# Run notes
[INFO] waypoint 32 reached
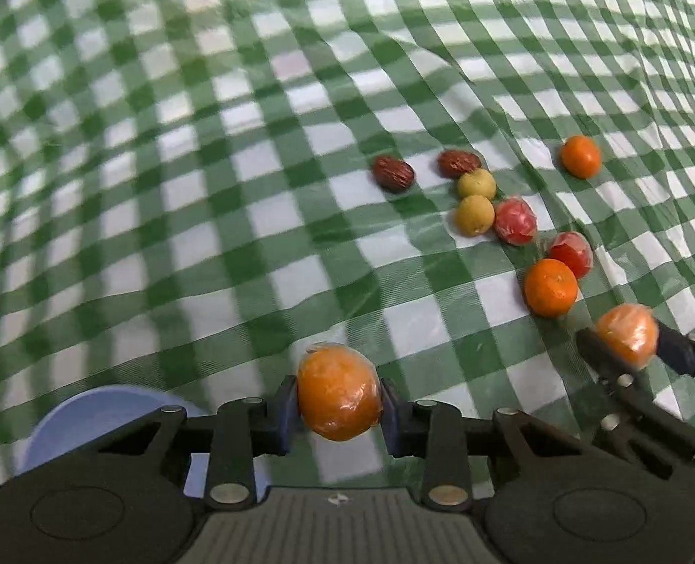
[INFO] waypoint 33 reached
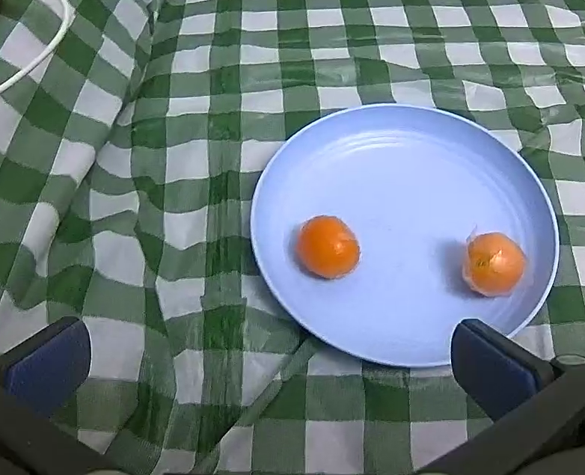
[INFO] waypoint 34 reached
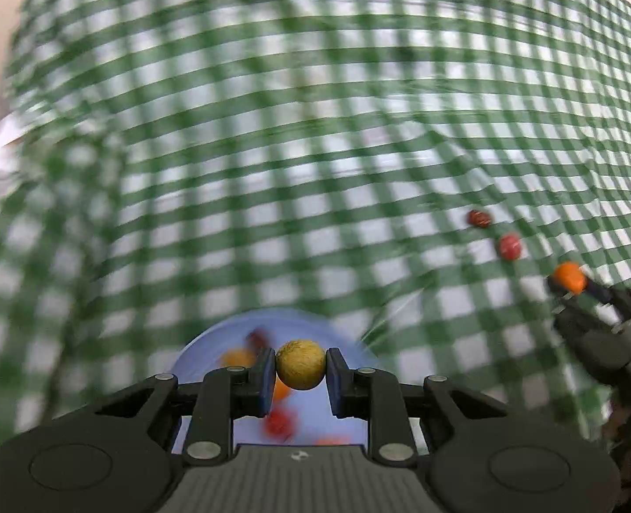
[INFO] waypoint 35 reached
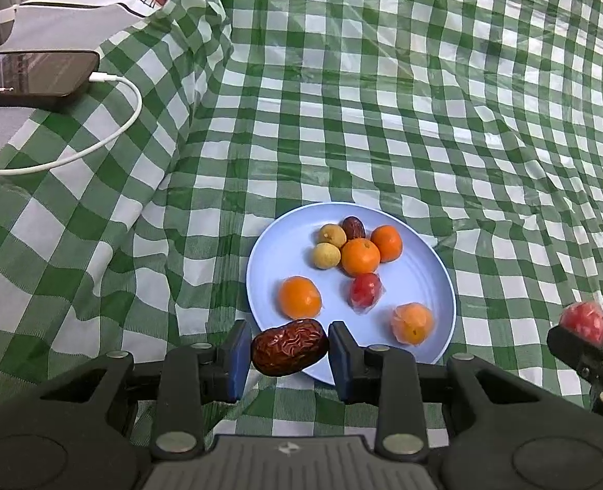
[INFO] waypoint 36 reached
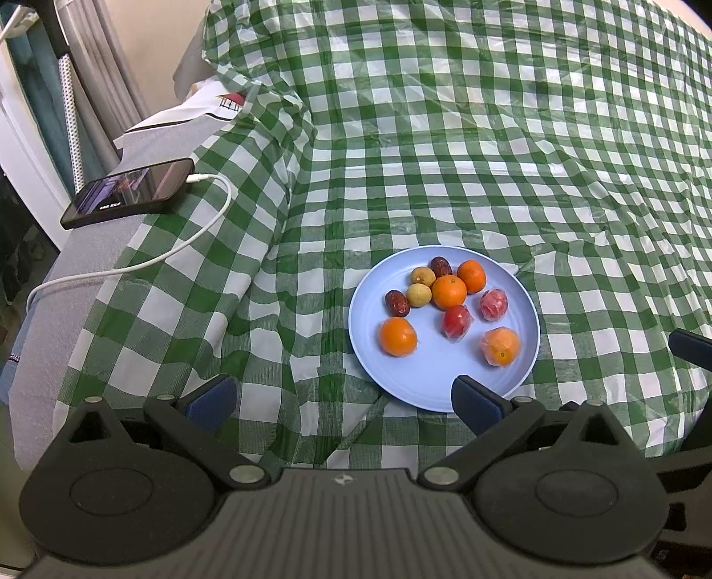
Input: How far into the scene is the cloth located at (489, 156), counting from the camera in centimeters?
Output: 51.7 cm
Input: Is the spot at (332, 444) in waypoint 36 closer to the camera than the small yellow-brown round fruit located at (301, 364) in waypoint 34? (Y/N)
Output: N
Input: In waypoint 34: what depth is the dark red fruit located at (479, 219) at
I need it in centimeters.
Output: 37.0 cm
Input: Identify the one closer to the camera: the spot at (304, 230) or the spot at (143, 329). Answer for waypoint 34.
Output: the spot at (143, 329)
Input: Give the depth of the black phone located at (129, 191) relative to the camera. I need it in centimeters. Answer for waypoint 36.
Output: 27.5 cm
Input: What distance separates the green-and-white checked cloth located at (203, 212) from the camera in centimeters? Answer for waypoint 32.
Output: 25.8 cm
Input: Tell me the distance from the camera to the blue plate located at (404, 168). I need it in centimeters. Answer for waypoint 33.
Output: 39.0 cm
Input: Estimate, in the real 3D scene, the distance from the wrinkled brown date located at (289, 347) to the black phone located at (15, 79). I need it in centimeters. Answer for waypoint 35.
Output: 30.2 cm
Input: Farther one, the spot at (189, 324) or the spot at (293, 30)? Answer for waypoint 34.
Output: the spot at (293, 30)
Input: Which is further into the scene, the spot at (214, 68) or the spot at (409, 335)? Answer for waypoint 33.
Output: the spot at (214, 68)
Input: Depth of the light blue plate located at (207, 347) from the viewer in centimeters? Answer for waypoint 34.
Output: 27.5 cm
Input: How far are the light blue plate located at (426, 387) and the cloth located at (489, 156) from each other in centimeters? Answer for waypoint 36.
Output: 44.2 cm
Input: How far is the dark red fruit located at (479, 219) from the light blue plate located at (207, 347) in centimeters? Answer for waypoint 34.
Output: 34.3 cm
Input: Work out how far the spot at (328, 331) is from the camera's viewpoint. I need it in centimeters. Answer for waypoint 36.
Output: 34.5 cm
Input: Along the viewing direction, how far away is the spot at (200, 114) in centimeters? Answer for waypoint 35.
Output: 49.8 cm
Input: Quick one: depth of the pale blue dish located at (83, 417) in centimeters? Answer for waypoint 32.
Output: 17.7 cm
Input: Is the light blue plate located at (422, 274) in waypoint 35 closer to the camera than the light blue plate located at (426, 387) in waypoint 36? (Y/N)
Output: N
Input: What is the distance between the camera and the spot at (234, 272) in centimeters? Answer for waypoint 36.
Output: 30.8 cm
